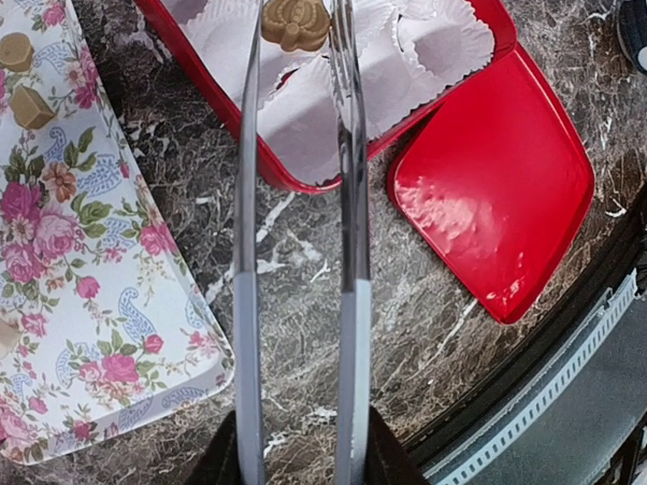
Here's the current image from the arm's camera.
To drag the round tan chocolate at [15, 50] away from the centre of the photo, which way should it be pulled, right or left? Return JSON. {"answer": "left"}
Of right or left, which half of the picture lacks the round tan chocolate at [15, 50]? Return JSON. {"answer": "right"}
To get the floral tray at [70, 253] more centred, should the arm rotate the camera a bit left? Return JSON. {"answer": "yes"}
